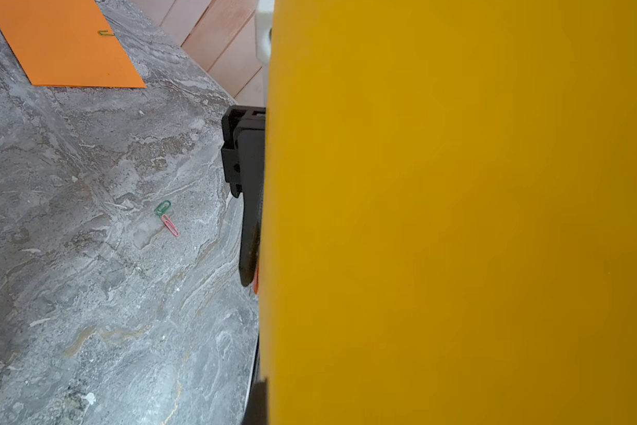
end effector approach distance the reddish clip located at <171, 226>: 26 cm
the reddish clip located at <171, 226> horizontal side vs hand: Left
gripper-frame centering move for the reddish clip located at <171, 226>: Left by 11 cm / down by 11 cm
